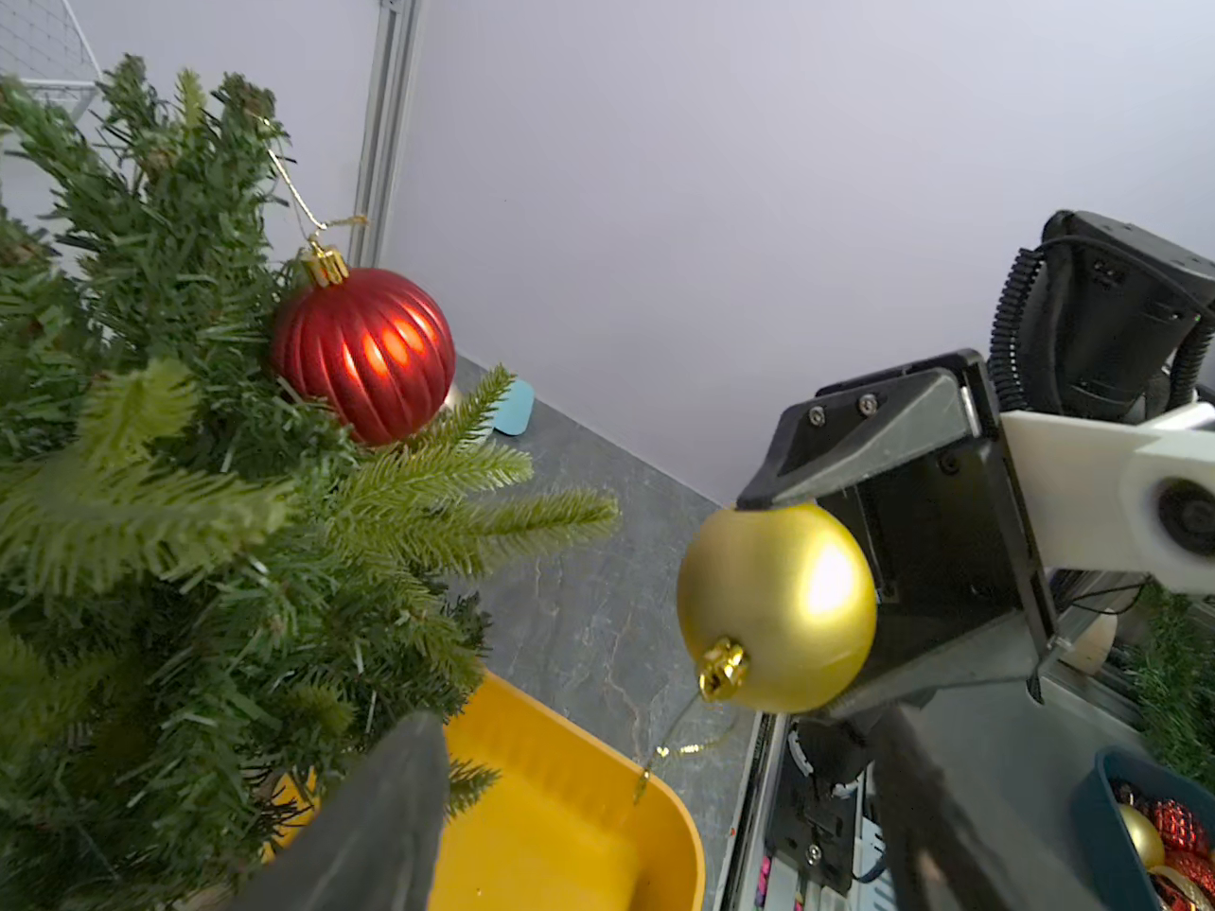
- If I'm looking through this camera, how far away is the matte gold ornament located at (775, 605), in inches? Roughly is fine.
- It's about 6 inches away.
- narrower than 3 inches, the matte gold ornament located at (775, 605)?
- Yep.
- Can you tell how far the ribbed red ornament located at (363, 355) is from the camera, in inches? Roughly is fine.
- Somewhere near 8 inches.
